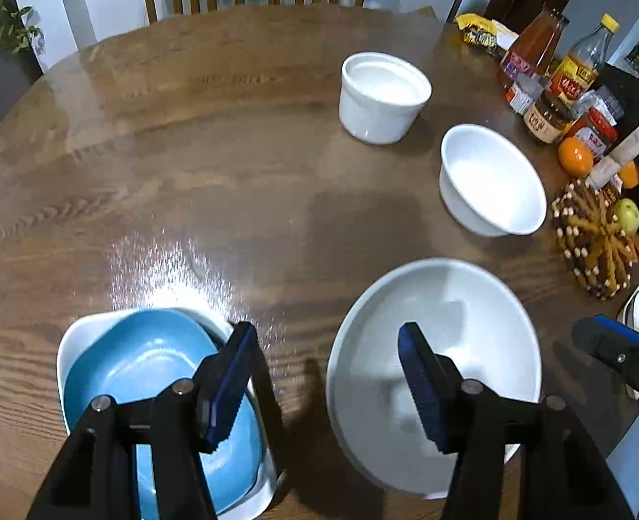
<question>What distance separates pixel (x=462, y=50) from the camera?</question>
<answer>Pixel (x=462, y=50) is at a depth of 0.405 meters.</answer>
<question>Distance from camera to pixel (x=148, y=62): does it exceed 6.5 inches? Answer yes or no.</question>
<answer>yes</answer>
